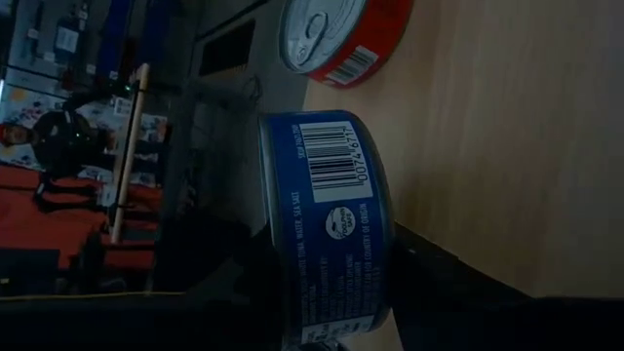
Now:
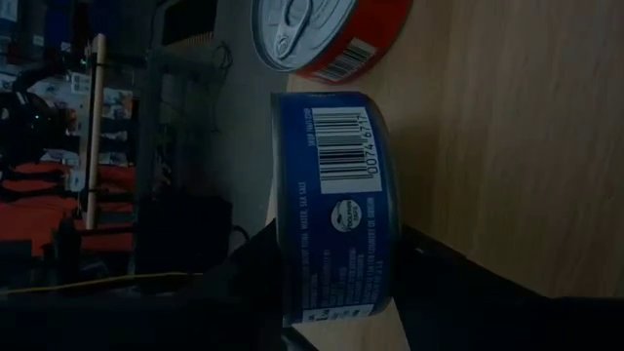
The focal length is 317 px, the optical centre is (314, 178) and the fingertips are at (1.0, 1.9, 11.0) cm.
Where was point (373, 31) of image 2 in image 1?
[375, 40]
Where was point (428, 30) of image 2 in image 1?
[421, 41]
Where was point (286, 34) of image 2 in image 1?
[305, 45]
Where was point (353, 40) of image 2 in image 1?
[358, 47]
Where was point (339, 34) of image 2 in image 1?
[346, 42]
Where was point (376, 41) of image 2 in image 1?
[378, 49]
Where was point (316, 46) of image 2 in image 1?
[328, 52]
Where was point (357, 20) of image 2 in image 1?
[361, 31]
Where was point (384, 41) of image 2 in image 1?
[385, 49]
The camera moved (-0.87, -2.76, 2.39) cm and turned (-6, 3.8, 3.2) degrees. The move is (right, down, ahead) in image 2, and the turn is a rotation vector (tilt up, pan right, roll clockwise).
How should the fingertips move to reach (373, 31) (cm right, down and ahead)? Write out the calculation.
In image 1: (375, 40)
Lens distortion: small
With the camera's turn undone = (375, 40) rotated by (6, -3.8, -3.2) degrees = (347, -3)
Parallax in y = -3 − 31 = -34 px
Pixels from centre = -3 − 178 = -181 px
Depth = (focal length × move down − pixels from centre × move ahead) ÷ parallax = (317 × (-2.76) − (-181) × 2.39) ÷ (-34) = (-874.92 − (-432.59)) ÷ (-34) = -442.33 ÷ (-34) = 13.0 cm
Right of the camera = (x − centre x) × depth ÷ focal length = (373 − 314) × 13.0 ÷ 317 = 2.4 cm
Down from the camera = (y − centre y) × depth ÷ focal length = (31 − 178) × 13.0 ÷ 317 = -6.0 cm
Offset = (right, down, depth) − fingertips = (2.4, -6.0, 13.0) − (1.0, 1.9, 11.0) = (1.4, -7.9, 2.0) cm
If I closed now, would that point be between the fingertips? no
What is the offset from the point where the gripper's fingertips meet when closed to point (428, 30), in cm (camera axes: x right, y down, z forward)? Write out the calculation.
In image 1: (421, 41)
Lens distortion: small
With the camera's turn undone = (421, 41) rotated by (6, -3.8, -3.2) degrees = (394, -3)
Parallax in x = 394 − 428 = -34 px
Pixels from centre = 394 − 314 = 80 px
Depth = (focal length × move right − pixels from centre × move ahead) ÷ parallax = (317 × (-0.87) − 80 × 2.39) ÷ (-34) = (-275.79 − 191.2) ÷ (-34) = -466.99 ÷ (-34) = 13.7 cm
Right of the camera = (x − centre x) × depth ÷ focal length = (428 − 314) × 13.7 ÷ 317 = 4.9 cm
Down from the camera = (y − centre y) × depth ÷ focal length = (30 − 178) × 13.7 ÷ 317 = -6.4 cm
Offset = (right, down, depth) − fingertips = (4.9, -6.4, 13.7) − (1.0, 1.9, 11.0) = (3.9, -8.3, 2.7) cm
If I closed now, would that point be between the fingertips? no
